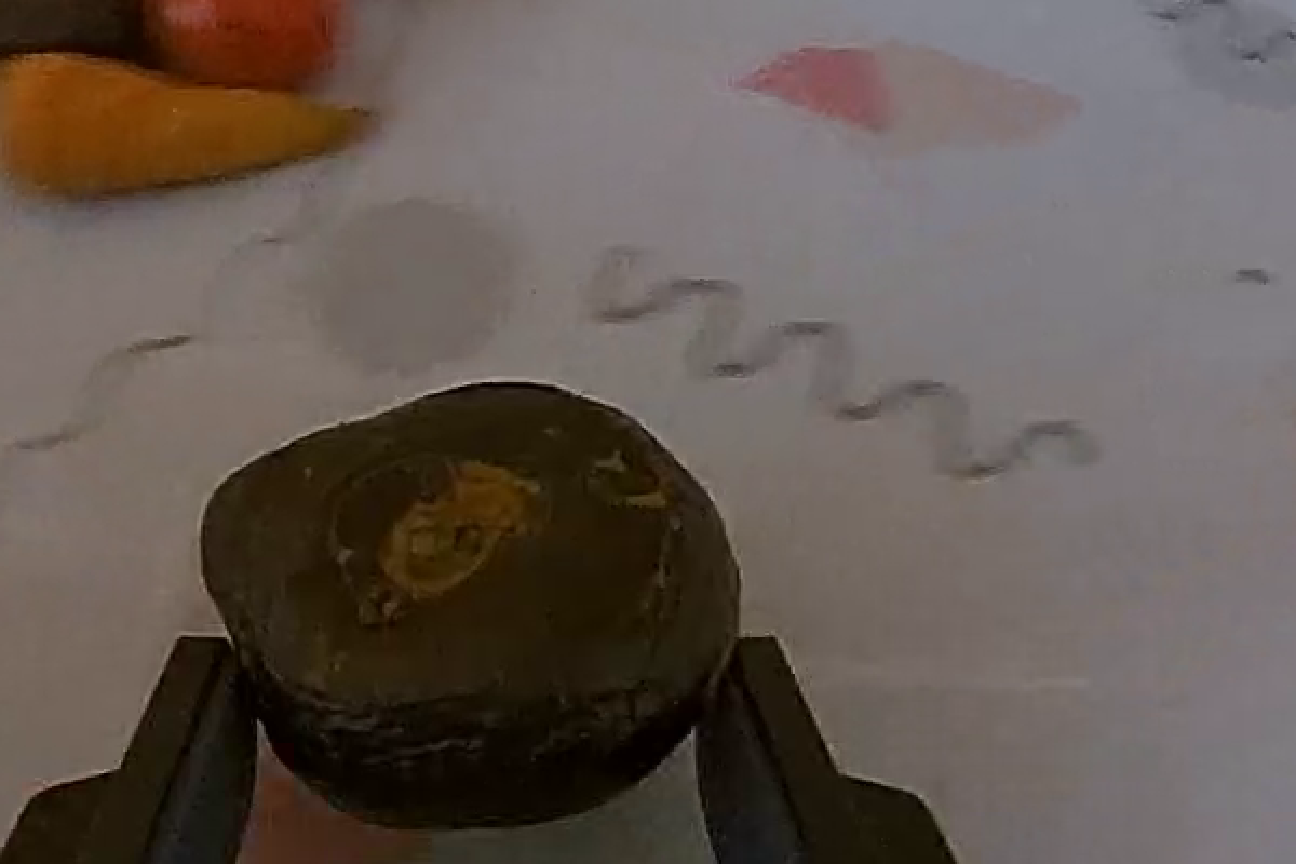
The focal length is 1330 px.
### Counting the red tomato at [243, 1] and the dark round fruit at [482, 597], how many lie further right in the image than the dark round fruit at [482, 597]: none or one?
A) one B) none
B

### After a horizontal flip of the image, would the red tomato at [243, 1] sit on the right side of the dark round fruit at [482, 597]?
A) no B) yes
B

